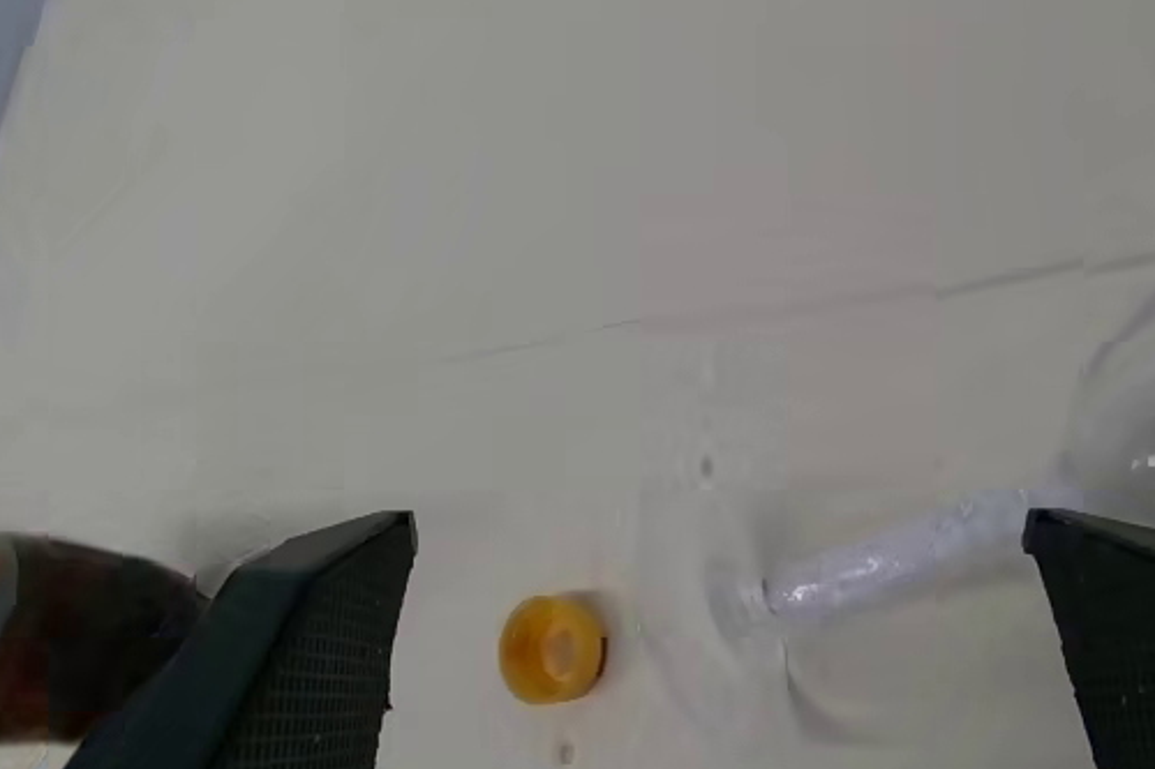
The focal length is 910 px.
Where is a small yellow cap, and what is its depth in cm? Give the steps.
Pixel: (555, 636)
Edges: (553, 596), (553, 703)
Size in pixels = 703 - 596 = 107 px
Physical size: about 2.9 cm
Distance from the camera = focal length * physical size / size in pixels = 910 * 2.9 / 107 = 24.7 cm
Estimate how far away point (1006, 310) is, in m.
0.234
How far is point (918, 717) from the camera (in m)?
0.208
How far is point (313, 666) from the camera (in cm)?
7.2
